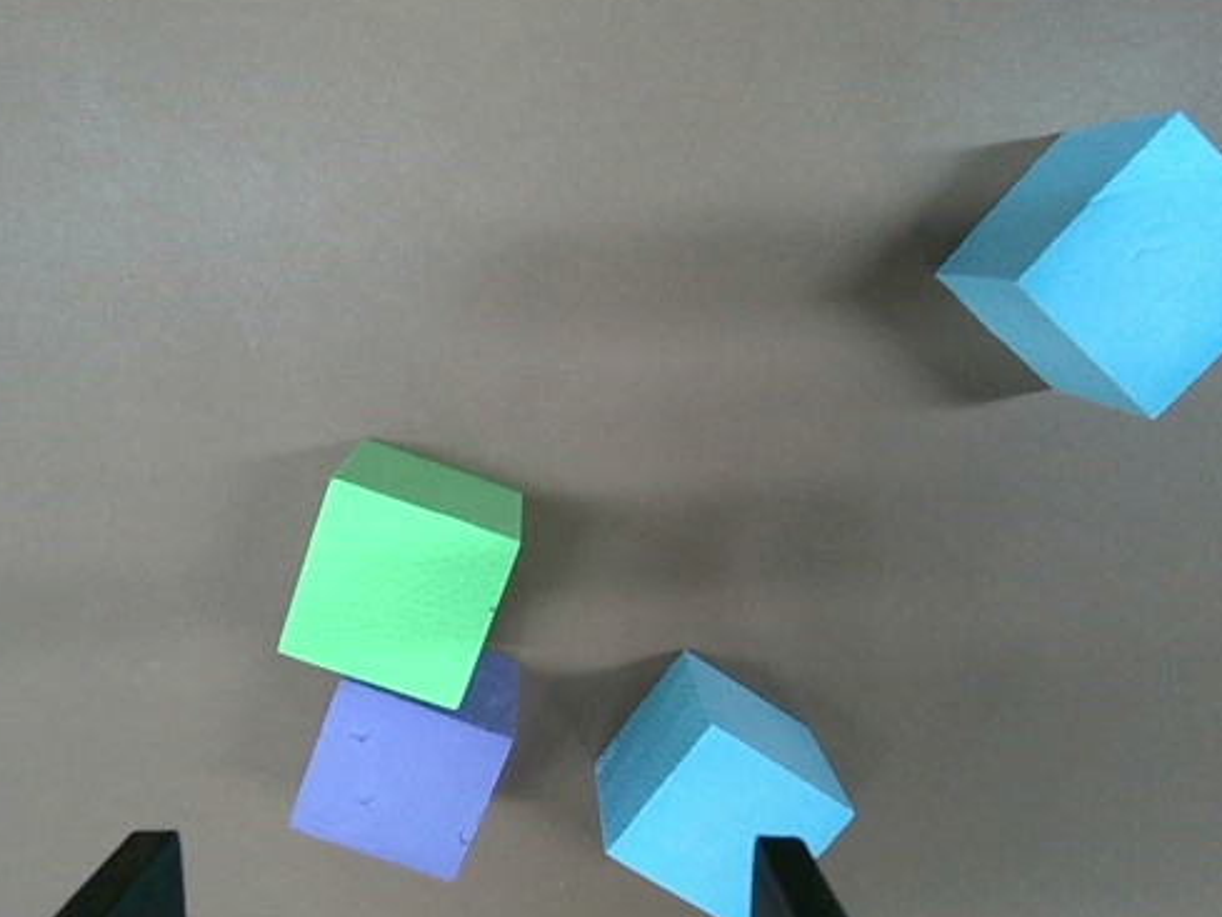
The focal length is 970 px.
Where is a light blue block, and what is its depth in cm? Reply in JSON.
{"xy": [720, 788], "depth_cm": 31.9}
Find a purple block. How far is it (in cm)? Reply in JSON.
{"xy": [398, 780], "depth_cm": 31.9}
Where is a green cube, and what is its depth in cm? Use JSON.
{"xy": [401, 578], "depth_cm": 29.5}
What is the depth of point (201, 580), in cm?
36.0
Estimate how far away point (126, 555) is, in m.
0.357
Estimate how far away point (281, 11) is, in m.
0.305
